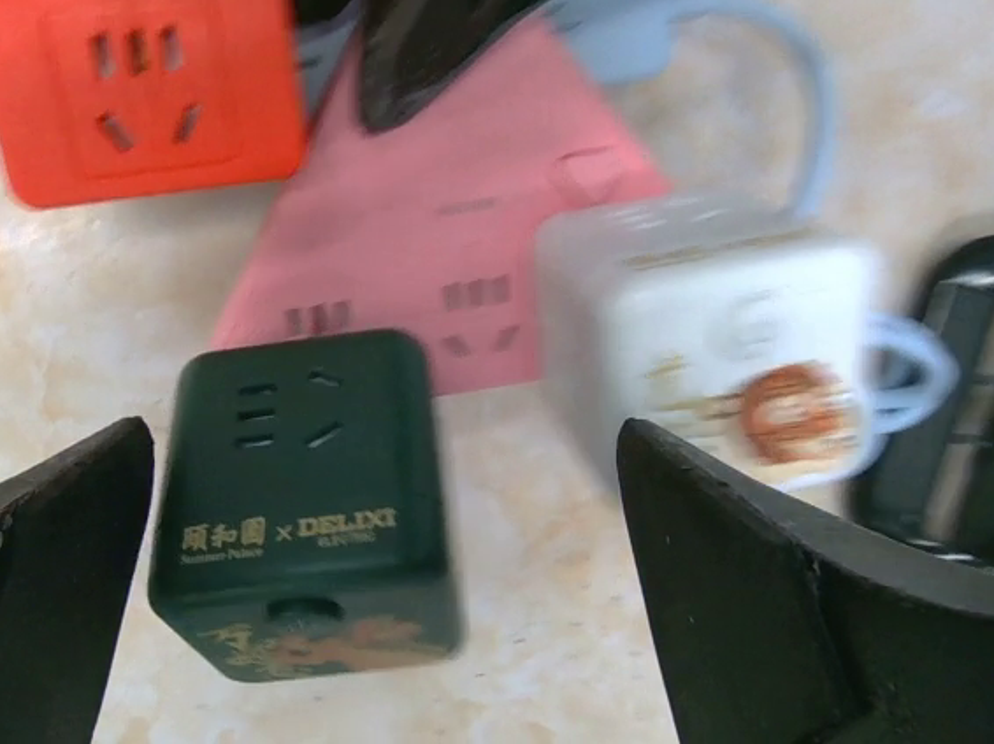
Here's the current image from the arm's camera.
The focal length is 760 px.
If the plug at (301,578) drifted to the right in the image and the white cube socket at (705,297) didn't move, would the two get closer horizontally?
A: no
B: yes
B
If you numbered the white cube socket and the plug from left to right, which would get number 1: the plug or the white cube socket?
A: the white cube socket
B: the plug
B
